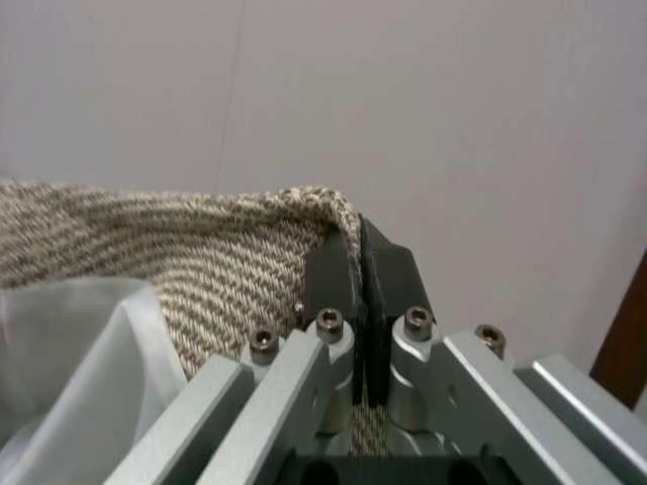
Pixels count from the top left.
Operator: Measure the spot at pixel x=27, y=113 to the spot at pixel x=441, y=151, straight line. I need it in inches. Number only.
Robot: 38.4
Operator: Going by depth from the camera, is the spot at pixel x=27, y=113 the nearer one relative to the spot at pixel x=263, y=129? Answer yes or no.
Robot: No
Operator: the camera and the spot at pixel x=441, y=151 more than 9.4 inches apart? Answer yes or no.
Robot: Yes
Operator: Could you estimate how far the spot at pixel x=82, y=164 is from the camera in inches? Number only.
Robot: 30.8
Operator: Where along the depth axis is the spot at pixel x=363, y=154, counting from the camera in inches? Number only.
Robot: 23.9
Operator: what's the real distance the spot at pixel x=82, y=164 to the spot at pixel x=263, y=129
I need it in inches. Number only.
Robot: 18.8
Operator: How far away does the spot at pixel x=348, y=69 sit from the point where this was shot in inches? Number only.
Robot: 23.2
